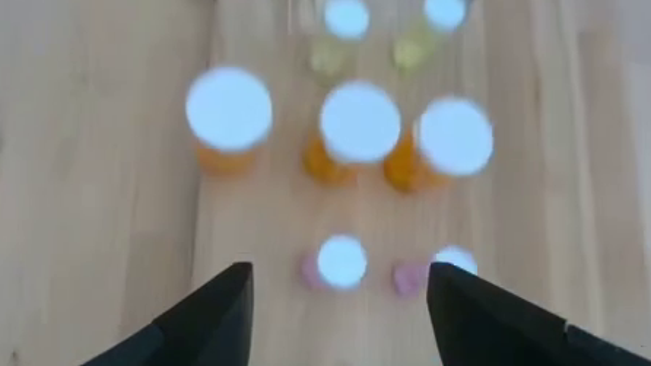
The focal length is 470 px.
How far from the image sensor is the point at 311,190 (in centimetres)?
31.6

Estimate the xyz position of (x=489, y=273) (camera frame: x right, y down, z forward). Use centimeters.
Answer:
(12.8, 7.1, 37.9)

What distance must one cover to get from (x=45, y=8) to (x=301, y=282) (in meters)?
0.281

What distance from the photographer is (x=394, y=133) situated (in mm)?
266

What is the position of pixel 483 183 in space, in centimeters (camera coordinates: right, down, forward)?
(12.8, 0.1, 39.9)

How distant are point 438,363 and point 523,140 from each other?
0.213 meters

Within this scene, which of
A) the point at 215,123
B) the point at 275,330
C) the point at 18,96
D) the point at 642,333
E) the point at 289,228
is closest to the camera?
the point at 215,123

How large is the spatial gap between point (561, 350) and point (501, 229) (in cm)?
34.1

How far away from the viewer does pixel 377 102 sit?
269mm

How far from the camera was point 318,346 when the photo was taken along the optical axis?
28.9 cm

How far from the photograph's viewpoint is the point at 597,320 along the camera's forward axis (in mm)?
391

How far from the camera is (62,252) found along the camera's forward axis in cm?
30.6

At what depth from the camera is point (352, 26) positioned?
28.4 cm

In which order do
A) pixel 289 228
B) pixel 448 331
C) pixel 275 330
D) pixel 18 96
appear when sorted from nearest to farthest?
pixel 448 331 < pixel 275 330 < pixel 289 228 < pixel 18 96

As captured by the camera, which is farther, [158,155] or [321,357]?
[158,155]

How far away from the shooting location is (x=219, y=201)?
0.980ft

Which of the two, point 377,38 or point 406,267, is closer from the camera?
point 406,267

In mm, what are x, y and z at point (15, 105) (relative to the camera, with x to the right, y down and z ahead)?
(-221, -56, 324)

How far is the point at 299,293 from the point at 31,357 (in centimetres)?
17.9

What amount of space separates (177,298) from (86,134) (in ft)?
0.442

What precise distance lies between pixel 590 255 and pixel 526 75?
0.165 m

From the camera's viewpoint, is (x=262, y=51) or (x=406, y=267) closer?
(x=406, y=267)

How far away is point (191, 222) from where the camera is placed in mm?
333
